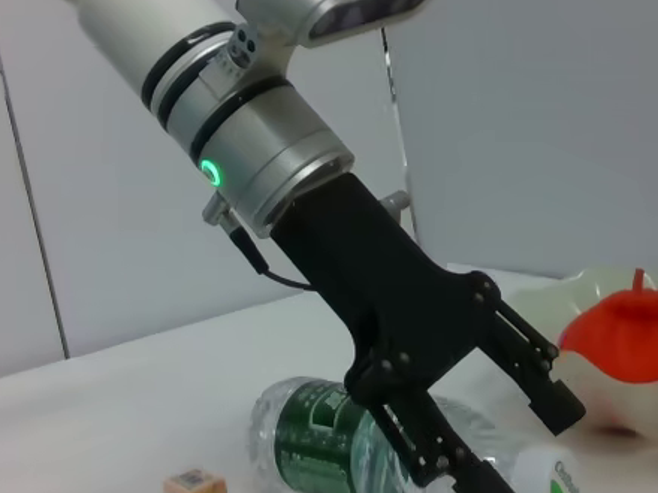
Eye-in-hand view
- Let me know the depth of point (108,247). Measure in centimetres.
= 89.0
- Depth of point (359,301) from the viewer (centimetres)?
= 35.9
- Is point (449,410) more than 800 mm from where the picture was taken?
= Nope
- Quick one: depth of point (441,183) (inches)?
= 38.4
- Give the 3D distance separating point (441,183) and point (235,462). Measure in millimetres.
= 500
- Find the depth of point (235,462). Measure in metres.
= 0.554
